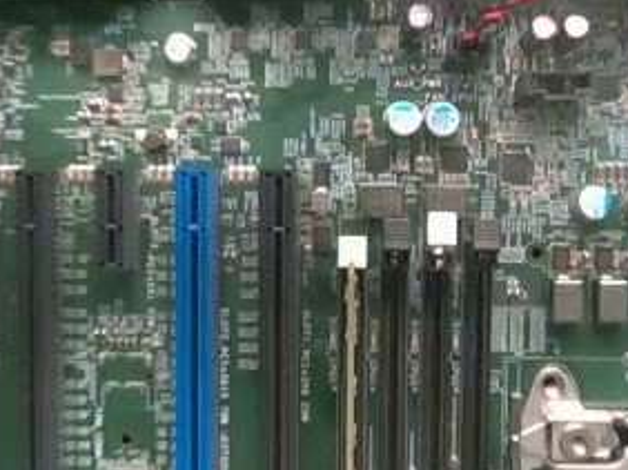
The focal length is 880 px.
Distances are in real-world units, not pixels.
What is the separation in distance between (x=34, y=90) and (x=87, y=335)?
0.06 m

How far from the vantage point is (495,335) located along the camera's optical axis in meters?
0.22

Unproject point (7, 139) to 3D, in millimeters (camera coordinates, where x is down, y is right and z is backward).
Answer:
(-25, -78, -223)

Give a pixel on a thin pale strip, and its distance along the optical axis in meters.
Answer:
[350,388], 0.215 meters

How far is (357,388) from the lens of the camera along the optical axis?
21.9 centimetres

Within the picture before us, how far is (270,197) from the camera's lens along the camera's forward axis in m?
0.21

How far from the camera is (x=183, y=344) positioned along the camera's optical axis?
21.4cm

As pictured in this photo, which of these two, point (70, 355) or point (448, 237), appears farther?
point (70, 355)

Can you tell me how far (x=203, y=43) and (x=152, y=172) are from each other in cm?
3.5

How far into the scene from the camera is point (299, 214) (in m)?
0.22

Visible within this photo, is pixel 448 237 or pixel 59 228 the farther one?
pixel 59 228

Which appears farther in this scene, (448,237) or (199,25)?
(199,25)

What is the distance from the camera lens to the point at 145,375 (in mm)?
224

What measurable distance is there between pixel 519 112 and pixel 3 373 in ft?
0.48

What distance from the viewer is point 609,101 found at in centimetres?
21.3

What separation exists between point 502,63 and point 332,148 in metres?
0.05

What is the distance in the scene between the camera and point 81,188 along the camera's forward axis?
22.2cm

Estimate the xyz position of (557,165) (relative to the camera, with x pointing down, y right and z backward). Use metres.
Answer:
(-0.017, 0.059, -0.215)
